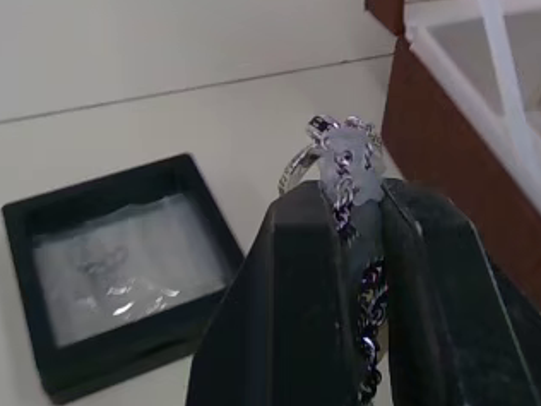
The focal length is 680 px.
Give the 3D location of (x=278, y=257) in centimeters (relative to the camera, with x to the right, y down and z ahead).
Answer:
(0.1, 0.6, 7.6)

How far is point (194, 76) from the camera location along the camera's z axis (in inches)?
12.03

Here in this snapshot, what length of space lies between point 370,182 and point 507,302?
2.9 cm

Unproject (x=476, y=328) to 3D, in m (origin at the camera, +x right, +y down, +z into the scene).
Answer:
(0.020, 0.012, 0.067)

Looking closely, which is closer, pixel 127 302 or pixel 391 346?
pixel 391 346

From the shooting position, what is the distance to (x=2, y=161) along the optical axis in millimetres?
266

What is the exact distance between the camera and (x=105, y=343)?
197 millimetres

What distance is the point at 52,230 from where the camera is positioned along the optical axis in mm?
232

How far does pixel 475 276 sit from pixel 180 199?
0.179 metres

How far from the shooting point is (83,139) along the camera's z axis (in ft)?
0.906

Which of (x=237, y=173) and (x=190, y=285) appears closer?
(x=190, y=285)

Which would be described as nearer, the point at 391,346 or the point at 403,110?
the point at 391,346

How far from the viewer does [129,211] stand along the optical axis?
0.239 m

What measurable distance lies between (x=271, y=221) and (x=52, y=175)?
19.8cm

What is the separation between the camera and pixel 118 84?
0.301 meters

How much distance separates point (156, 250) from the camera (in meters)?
0.231

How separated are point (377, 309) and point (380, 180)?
0.018 meters
